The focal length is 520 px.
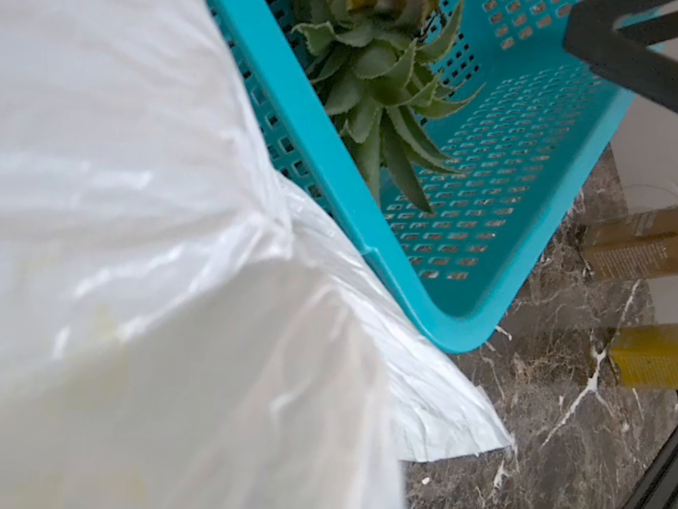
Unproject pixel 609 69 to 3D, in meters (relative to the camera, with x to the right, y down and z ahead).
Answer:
(0.088, -0.058, 0.201)

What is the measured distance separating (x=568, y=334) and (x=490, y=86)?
0.700 feet

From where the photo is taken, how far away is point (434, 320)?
0.229 metres

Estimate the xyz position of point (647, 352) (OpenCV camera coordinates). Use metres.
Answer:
(0.266, 0.085, 0.528)

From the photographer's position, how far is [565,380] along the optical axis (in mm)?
489

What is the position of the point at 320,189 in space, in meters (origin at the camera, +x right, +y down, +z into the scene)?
(-0.008, -0.020, 0.175)

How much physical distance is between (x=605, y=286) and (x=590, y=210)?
0.232 ft

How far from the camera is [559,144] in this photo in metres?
0.338

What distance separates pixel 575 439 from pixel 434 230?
0.275 m

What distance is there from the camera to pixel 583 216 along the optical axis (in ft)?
1.822

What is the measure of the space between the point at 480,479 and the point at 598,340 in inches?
8.51

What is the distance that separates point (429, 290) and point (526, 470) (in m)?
0.231

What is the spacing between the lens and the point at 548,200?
0.300 metres

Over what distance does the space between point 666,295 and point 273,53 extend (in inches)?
24.89

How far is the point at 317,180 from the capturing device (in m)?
0.174

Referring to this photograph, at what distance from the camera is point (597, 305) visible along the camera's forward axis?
1.796 feet

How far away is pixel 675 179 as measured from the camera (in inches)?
25.92

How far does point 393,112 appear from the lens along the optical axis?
29.7 cm

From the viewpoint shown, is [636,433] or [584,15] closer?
[584,15]

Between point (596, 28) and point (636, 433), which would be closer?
point (596, 28)
